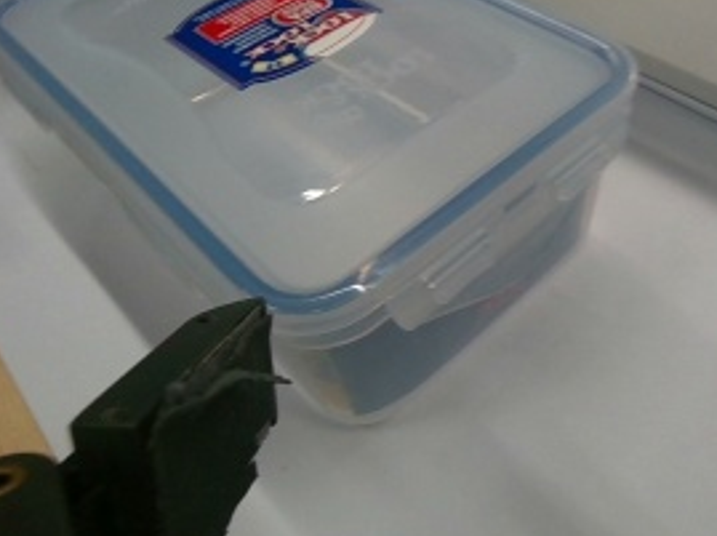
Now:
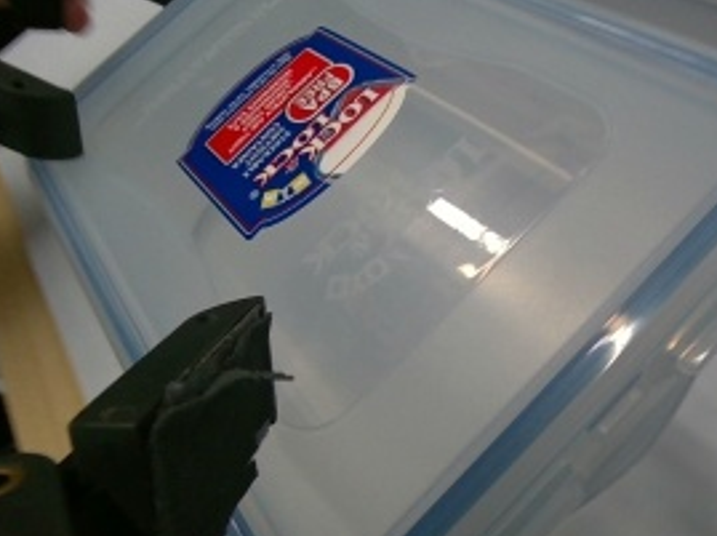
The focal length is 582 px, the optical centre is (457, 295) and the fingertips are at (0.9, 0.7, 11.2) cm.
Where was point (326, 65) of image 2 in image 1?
out of view
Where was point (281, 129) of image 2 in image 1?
[267, 27]
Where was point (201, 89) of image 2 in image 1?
out of view
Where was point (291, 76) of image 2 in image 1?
out of view
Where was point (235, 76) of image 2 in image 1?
out of view
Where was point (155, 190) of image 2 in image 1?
[142, 57]
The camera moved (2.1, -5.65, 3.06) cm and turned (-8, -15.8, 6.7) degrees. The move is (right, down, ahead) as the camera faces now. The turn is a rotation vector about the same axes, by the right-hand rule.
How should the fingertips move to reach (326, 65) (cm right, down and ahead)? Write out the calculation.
In image 1: out of view, so can't triangulate
Depth ~ 14.3 cm
Right of the camera = (x - centre x) * depth / focal length = (326 - 457) * 14.3 / 582 = -3.2 cm
Down from the camera = (y - centre y) * depth / focal length = (65 - 295) * 14.3 / 582 = -5.7 cm
Offset = (right, down, depth) - fingertips = (-3.2, -5.7, 14.3) - (0.9, 0.7, 11.2) = (-4.1, -6.4, 3.1) cm
Would closing now pinch that exact spot? no
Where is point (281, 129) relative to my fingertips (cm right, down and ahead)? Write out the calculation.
In image 1: (267, 27)
Lens distortion: small
Without the rotation = (267, 27) rotated by (8, 15.8, -6.7) degrees = (392, -44)
Shift in y = -44 - 129 = -173 px
Pixels from centre = -44 - 295 = -339 px
Depth = (focal length * move down - pixels from centre * move ahead) / shift = (582 * (-5.65) - (-339) * 3.06) / (-173) = (-3288.3 - (-1037.34)) / (-173) = -2250.96 / (-173) = 13.0 cm
Right of the camera = (x - centre x) * depth / focal length = (281 - 457) * 13.0 / 582 = -3.9 cm
Down from the camera = (y - centre y) * depth / focal length = (129 - 295) * 13.0 / 582 = -3.7 cm
Offset = (right, down, depth) - fingertips = (-3.9, -3.7, 13.0) - (0.9, 0.7, 11.2) = (-4.8, -4.4, 1.8) cm
Would closing now pinch that exact spot? no
